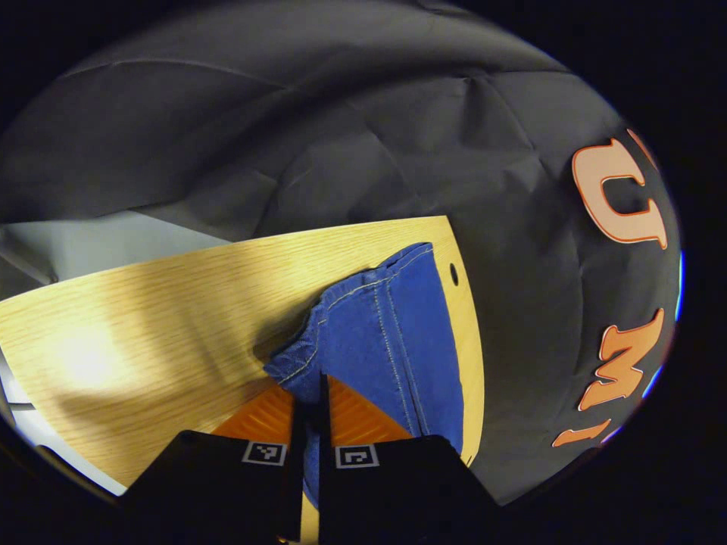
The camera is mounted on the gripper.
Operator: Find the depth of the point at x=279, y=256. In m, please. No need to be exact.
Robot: About 0.18 m.
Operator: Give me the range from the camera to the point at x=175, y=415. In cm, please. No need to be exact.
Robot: About 8 cm.
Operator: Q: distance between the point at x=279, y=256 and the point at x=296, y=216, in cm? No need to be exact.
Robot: About 76 cm.
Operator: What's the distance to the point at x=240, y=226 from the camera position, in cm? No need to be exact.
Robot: About 100 cm.
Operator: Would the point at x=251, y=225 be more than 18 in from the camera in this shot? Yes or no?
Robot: Yes.
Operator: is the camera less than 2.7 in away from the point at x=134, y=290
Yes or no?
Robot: No.
